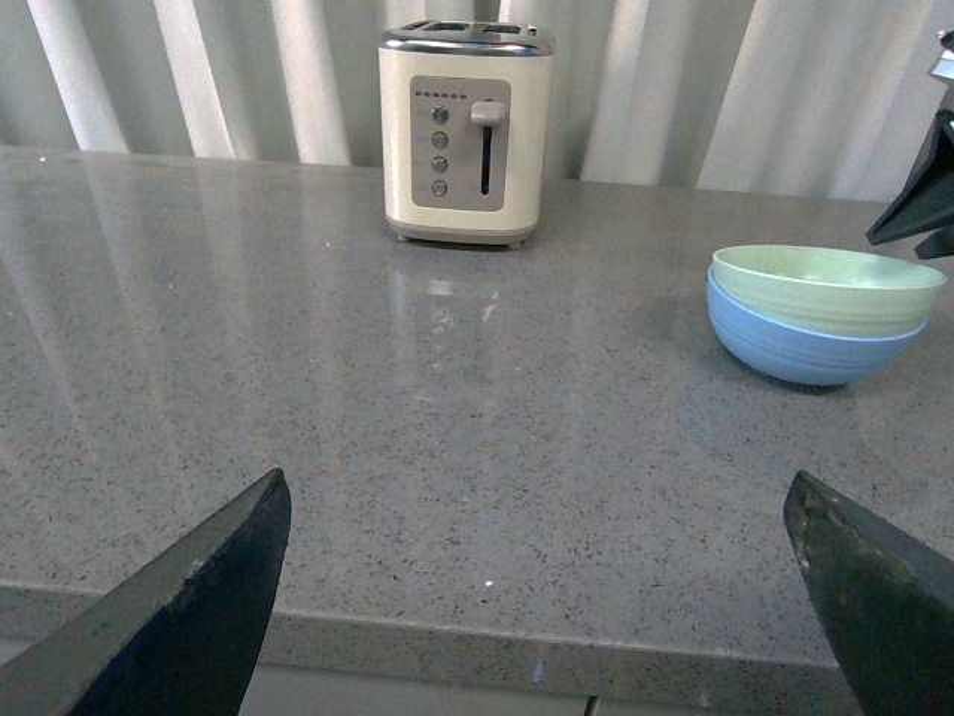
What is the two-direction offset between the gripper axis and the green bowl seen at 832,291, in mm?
right: 193mm, down: 61mm
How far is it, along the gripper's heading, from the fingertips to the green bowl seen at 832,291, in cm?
23.3cm
